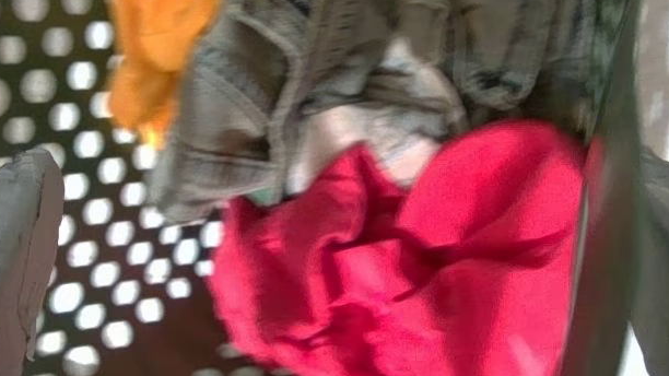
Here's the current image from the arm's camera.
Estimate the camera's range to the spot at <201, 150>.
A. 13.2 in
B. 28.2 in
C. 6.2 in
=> A.
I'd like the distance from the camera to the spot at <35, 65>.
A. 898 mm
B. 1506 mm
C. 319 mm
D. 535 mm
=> C.
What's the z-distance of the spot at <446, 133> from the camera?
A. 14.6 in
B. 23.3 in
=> A.
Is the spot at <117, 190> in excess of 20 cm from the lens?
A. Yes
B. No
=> A.
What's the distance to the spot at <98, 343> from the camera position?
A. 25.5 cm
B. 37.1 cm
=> B.
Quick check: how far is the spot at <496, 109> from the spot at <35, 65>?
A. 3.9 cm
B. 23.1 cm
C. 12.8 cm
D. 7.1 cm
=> B.
